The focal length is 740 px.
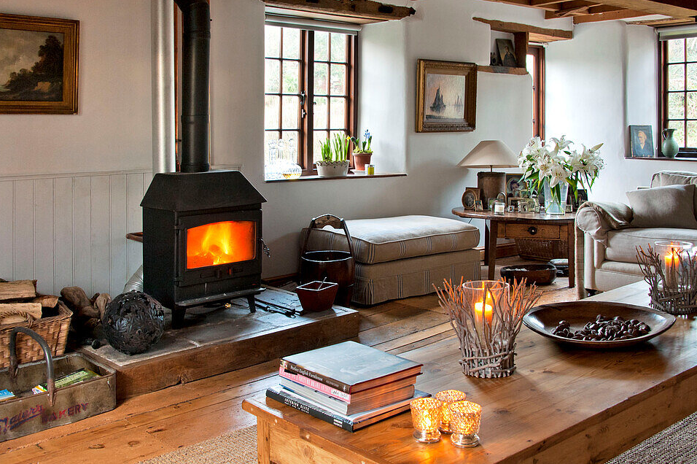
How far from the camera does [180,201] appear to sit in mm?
3727

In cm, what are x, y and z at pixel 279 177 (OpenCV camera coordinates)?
(-52, -41, 559)

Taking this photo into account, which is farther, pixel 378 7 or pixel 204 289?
pixel 378 7

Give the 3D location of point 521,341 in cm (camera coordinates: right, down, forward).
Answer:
(57, 36, 243)

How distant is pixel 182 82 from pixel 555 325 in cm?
243

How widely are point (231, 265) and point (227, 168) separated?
4.13 feet

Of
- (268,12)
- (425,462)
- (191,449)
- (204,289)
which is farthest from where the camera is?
(268,12)

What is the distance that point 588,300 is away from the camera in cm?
286

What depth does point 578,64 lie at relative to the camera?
25.4 feet

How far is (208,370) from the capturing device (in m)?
3.66

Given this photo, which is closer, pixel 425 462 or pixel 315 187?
pixel 425 462

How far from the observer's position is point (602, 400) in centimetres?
189

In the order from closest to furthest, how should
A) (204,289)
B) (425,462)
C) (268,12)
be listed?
(425,462) → (204,289) → (268,12)

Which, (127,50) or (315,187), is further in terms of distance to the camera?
(315,187)

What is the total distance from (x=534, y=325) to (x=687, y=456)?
942 millimetres

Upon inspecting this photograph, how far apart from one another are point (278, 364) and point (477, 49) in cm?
404

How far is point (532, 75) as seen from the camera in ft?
25.9

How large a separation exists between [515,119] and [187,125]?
414cm

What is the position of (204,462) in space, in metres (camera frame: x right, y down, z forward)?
(-0.53, 0.85, 2.76)

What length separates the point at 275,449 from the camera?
6.09 ft

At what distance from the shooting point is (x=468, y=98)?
6711mm

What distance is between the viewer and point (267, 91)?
5614mm

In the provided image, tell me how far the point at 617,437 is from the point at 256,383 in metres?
2.02
